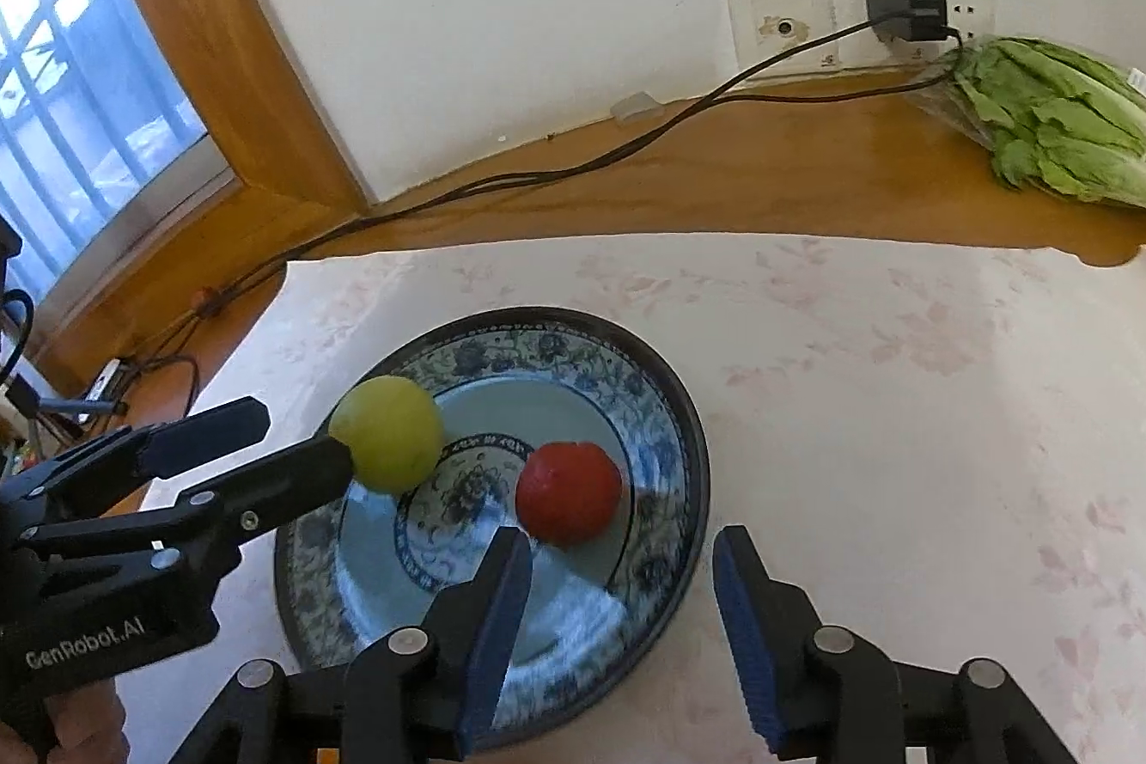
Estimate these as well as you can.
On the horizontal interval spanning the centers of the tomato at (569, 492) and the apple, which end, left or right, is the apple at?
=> left
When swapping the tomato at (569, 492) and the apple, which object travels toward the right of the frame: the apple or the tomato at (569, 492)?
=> the apple
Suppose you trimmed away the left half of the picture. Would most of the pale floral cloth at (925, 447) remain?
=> yes
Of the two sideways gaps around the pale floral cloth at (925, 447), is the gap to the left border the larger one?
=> yes
